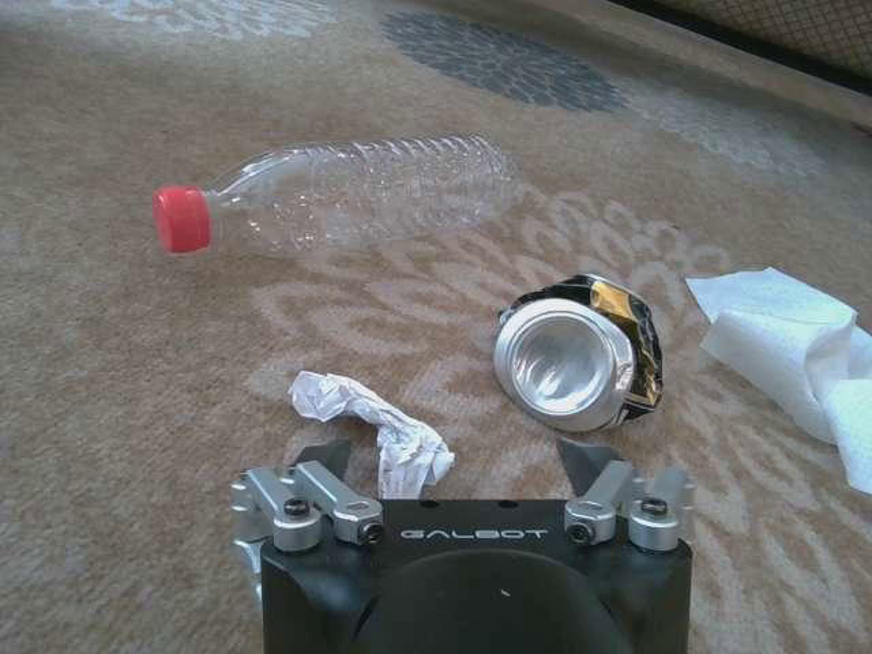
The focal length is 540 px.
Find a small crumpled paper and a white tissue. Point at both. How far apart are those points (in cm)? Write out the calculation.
Small crumpled paper: pixel (361, 409), depth ≈ 23.0 cm
White tissue: pixel (790, 354), depth ≈ 31.3 cm
Difference in the image plane ≈ 24.3 cm
Depth difference = 31.3 - 23.0 = 8.3 cm
Total distance = sqrt(difference in the image plane^2 + depth difference^2) = sqrt(24.3^2 + 8.3^2) = 25.7 cm
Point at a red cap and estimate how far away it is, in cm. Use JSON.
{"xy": [183, 220], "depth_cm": 25.4}
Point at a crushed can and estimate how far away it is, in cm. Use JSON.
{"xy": [572, 361], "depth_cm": 24.7}
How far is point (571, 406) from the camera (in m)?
0.246
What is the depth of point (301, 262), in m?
0.312
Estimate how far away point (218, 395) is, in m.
0.230
